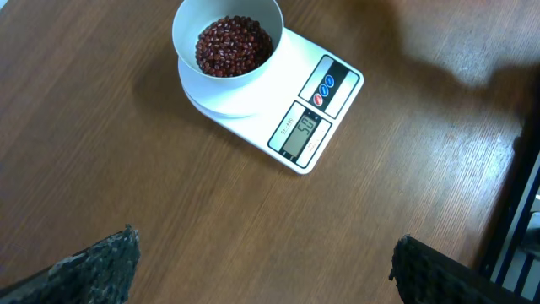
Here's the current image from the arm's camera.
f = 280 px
* **required lateral move for the white scale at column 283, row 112:** right
* **TCP vertical move in camera frame for the bowl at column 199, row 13:** up
* **side offset from the gripper to the red button:** 2.3 inches right
* **the bowl horizontal side vs hand:** left
* **the red button forward separation from fingertips along the tool axis:** 10.5 inches
